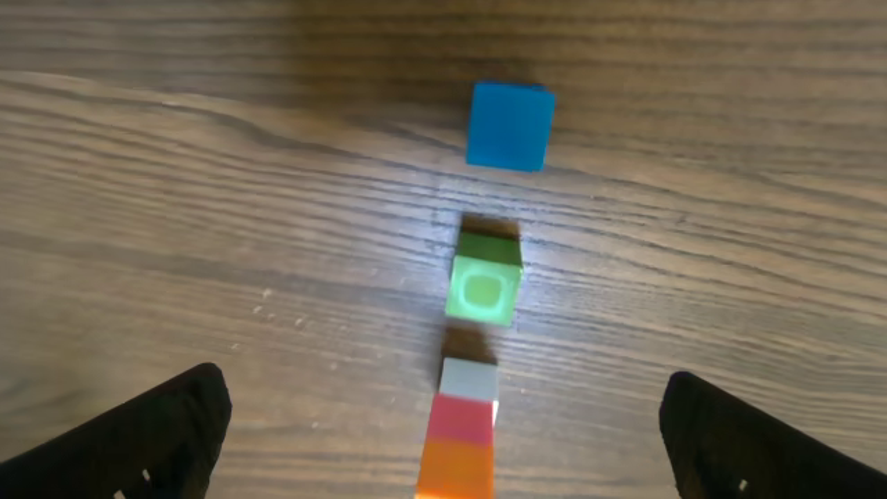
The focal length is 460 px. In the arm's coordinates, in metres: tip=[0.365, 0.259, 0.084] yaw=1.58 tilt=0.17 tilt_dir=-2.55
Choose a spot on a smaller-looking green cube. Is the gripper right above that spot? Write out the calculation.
Smaller-looking green cube: at (488, 265)
Spot straight below the gripper: (464, 268)
Error right in the picture ≈ 0.009 m
Error up in the picture ≈ 0.002 m
Picture right, in the arm's axes = (cos(yaw), sin(yaw)) = (cos(1.58), sin(1.58)) = (-0.009, 1.000)
Picture up, in the arm's axes = (-sin(yaw), cos(yaw)) = (-1.000, -0.009)
Move = error right × picture right + error up × picture up = 0.009 × (-0.009, 1.000) + 0.002 × (-1.000, -0.009) = (-0.002, 0.009) m
New position = tip + move = (0.365, 0.259) + (-0.002, 0.009) = (0.363, 0.268) m
Length of the move = √((-0.002)² + 0.009²) = 0.009 m
Lined up (within 0.02 m)? 0.009 < 0.02, so yes
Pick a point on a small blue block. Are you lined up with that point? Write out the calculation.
Small blue block: at (513, 108)
Spot straight below the gripper: (464, 268)
Error right in the picture ≈ 0.015 m
Error up in the picture ≈ 0.057 m
Picture right, in the arm's axes = (cos(yaw), sin(yaw)) = (cos(1.58), sin(1.58)) = (-0.009, 1.000)
Picture up, in the arm's axes = (-sin(yaw), cos(yaw)) = (-1.000, -0.009)
Move = error right × picture right + error up × picture up = 0.015 × (-0.009, 1.000) + 0.057 × (-1.000, -0.009) = (-0.057, 0.014) m
New position = tip + move = (0.365, 0.259) + (-0.057, 0.014) = (0.308, 0.273) m
Length of the move = √((-0.057)² + 0.014²) = 0.059 m
Lined up (within 0.02 m)? 0.059 ≥ 0.02, so no
